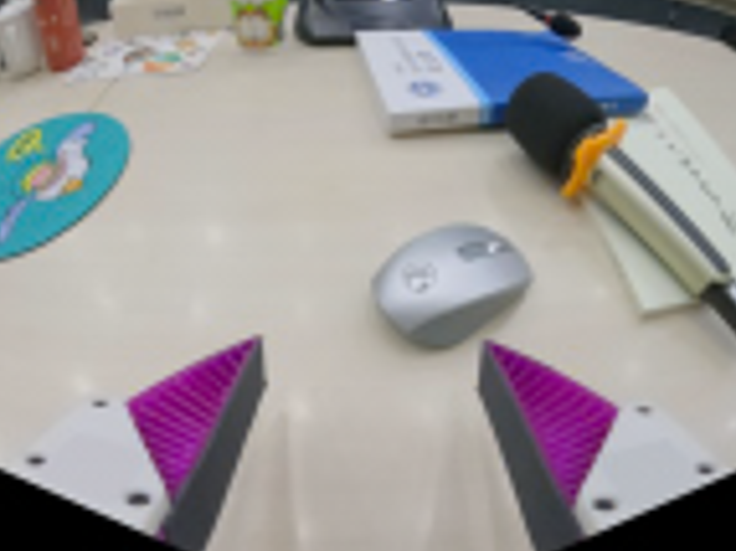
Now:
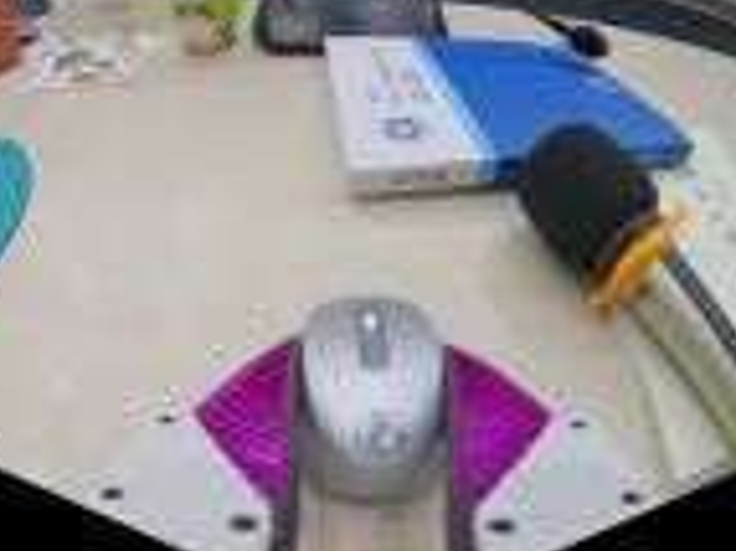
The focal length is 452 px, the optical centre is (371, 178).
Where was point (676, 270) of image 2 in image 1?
[621, 163]
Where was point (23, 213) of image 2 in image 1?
[128, 160]
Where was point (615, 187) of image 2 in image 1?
[570, 108]
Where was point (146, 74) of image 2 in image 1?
[211, 64]
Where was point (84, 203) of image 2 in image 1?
[184, 149]
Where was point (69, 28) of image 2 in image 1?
[130, 30]
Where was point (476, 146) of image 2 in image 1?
[476, 98]
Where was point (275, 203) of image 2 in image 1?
[334, 141]
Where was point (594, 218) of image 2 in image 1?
[557, 129]
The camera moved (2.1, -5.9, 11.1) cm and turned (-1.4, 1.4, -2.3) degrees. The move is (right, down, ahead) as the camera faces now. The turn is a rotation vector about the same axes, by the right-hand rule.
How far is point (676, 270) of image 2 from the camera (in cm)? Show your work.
Same point in image 1: (621, 163)
Lens distortion: too large to triangulate
Depth by eye ≈ 18.5 cm
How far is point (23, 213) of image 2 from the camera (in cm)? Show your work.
Same point in image 1: (128, 160)
Lens distortion: too large to triangulate
Depth by eye ≈ 24.5 cm
